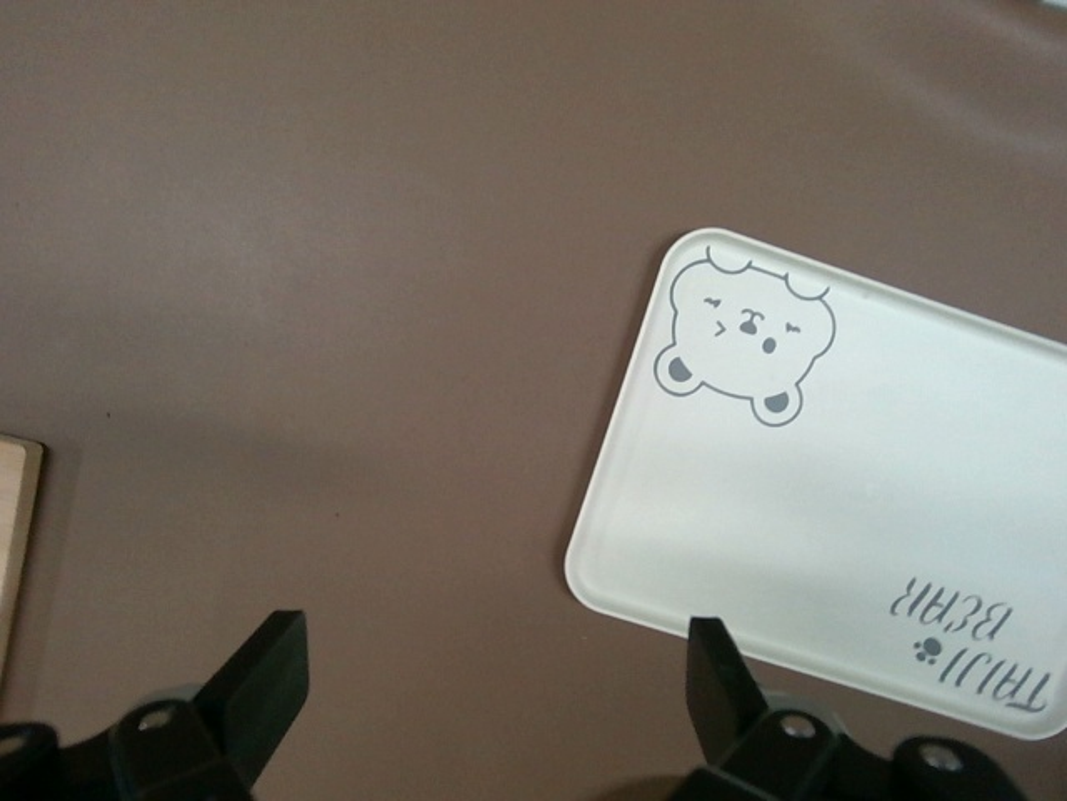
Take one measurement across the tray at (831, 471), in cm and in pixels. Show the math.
True size ≈ 26.9 cm
Edge pixels: (807, 672), (919, 298)
Apparent size = √((919 − 807)² + (672 − 298)²) = 390 px
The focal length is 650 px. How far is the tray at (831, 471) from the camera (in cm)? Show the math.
Depth = focal length × true size ÷ apparent size = 650 × 26.9 ÷ 390 = 44.8 cm
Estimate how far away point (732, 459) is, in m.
0.439
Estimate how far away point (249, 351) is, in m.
0.430
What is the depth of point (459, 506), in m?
0.441
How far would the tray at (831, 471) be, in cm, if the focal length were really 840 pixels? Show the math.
Depth = focal length × true size ÷ apparent size = 840 × 26.9 ÷ 390 = 57.9 cm
